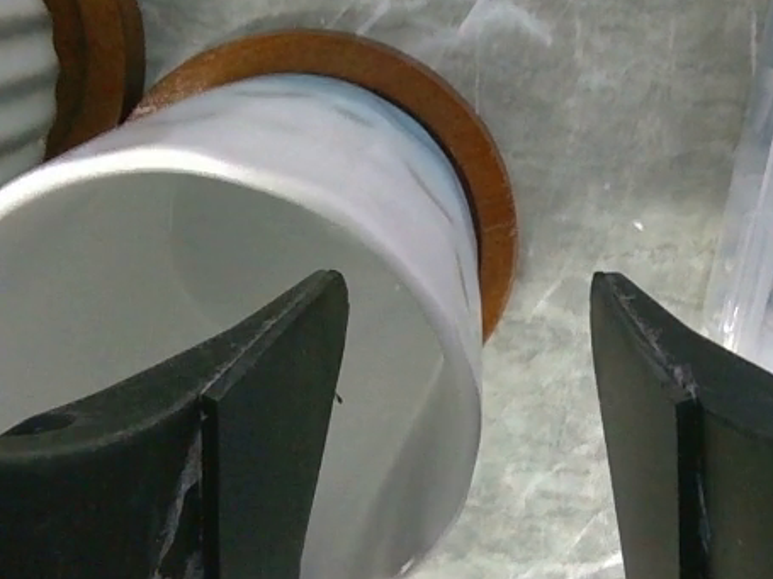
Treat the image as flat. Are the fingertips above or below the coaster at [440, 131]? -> Below
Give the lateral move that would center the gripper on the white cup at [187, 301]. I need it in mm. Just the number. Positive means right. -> -74
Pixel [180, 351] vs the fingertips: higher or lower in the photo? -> Lower
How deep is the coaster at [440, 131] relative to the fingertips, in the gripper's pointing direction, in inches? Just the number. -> 1.9
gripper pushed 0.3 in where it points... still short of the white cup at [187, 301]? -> Yes
